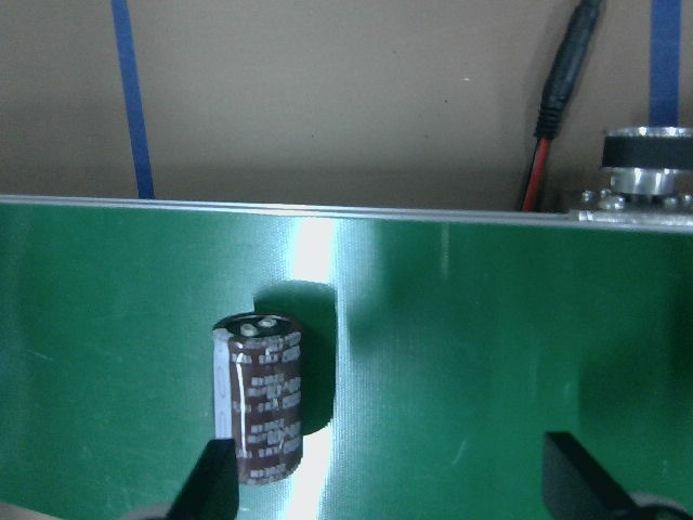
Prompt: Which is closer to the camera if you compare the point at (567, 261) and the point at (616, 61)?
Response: The point at (567, 261)

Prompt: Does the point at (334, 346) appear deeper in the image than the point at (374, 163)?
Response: No

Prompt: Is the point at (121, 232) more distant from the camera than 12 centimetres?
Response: Yes

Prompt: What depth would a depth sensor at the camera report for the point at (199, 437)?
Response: ~20.4 centimetres

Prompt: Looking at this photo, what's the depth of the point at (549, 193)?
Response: ~20.8 centimetres

